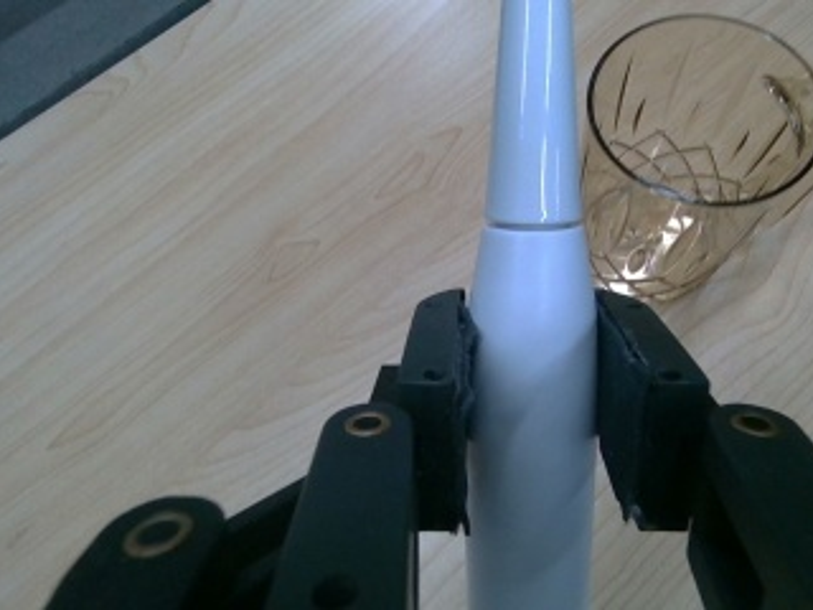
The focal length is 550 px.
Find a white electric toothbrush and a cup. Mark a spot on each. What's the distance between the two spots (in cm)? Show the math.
White electric toothbrush: at (529, 301), depth ≈ 9.0 cm
Cup: at (720, 125), depth ≈ 23.0 cm
Gap in the image plane ≈ 12.0 cm
Depth gap = 23.0 − 9.0 = 14.0 cm
Total distance = √(gap in the image plane² + depth gap²) = √(12.0² + 14.0²) = 18.4 cm
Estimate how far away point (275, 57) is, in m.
0.33
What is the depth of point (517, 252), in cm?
9.0
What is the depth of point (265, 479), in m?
0.24
